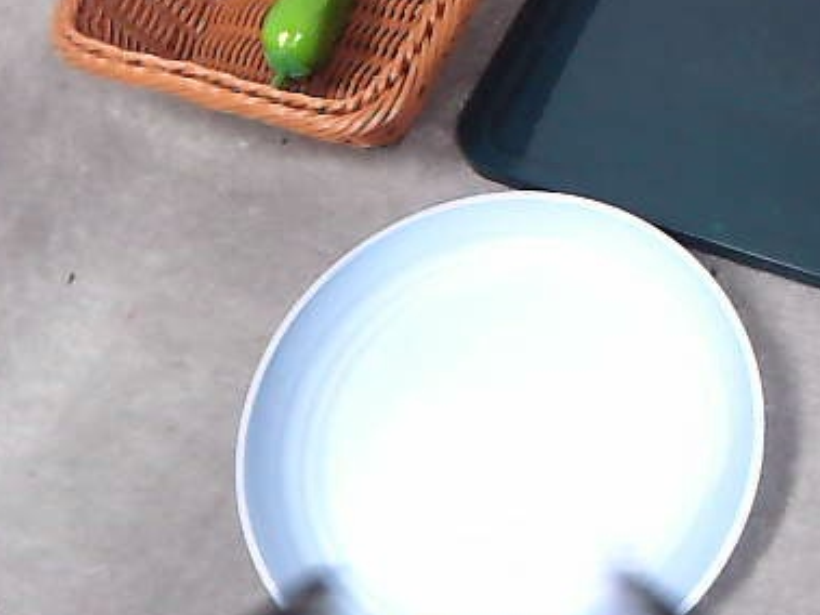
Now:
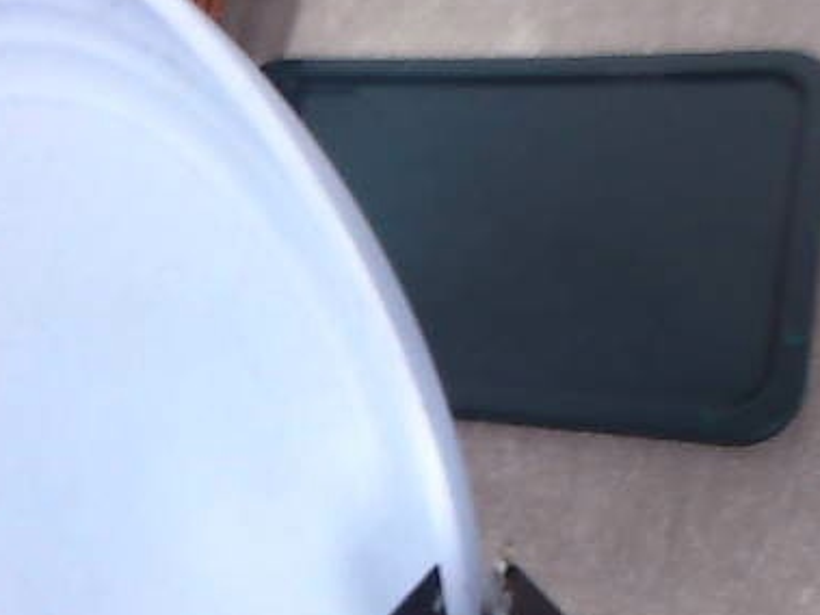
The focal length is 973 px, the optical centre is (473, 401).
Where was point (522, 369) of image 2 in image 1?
out of view
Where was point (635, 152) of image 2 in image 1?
out of view
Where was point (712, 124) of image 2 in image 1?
out of view
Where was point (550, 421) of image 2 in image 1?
out of view
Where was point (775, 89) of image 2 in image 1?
out of view
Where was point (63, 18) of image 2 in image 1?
out of view
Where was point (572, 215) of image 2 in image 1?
out of view
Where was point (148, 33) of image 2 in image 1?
out of view
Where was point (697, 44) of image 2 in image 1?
out of view
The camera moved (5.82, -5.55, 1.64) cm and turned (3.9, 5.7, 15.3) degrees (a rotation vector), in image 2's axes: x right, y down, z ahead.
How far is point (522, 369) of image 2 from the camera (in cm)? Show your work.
In image 1: out of view, so can't triangulate
Estimated depth ≈ 37.5 cm
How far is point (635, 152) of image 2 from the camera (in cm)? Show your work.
In image 1: out of view, so can't triangulate
Estimated depth ≈ 39.8 cm
